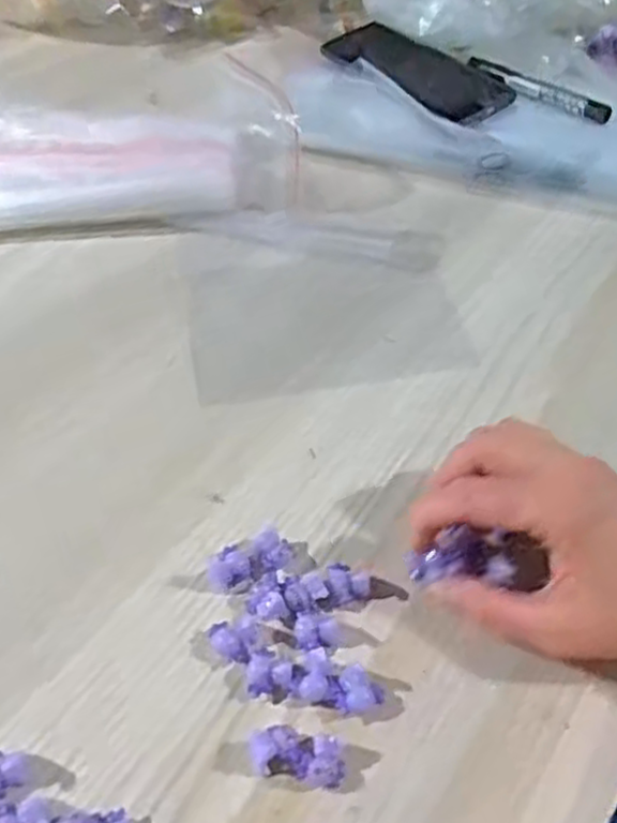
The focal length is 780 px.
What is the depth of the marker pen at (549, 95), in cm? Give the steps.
Opposite edges: (467, 63), (611, 117)
Actual span across the view ≈ 12.4 cm
Span in pixels = √((611 - 467)² + (117 - 63)²) = 154 px
Depth = focal length · actual span / span in pixels = 780 · 12.4 / 154 = 62.8 cm
